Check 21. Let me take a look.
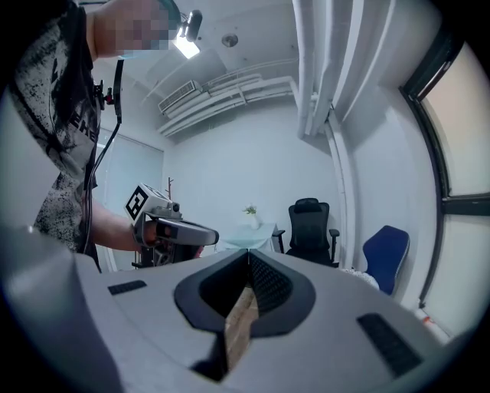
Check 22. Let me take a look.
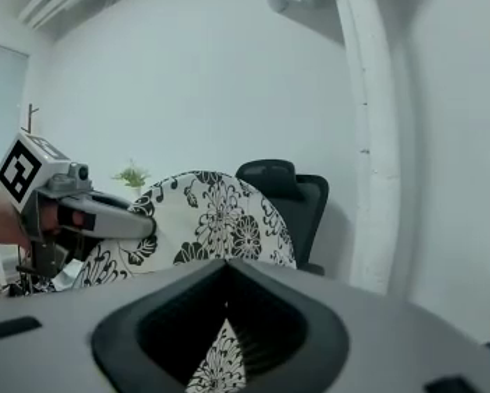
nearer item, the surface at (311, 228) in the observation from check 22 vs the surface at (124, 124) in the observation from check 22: The surface at (311, 228) in the observation from check 22.
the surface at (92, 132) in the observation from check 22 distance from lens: 145 cm.
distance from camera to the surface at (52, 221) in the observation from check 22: 17 cm.
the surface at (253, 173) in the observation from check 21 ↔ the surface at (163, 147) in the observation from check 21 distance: 223 cm.
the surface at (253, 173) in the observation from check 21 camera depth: 180 cm.
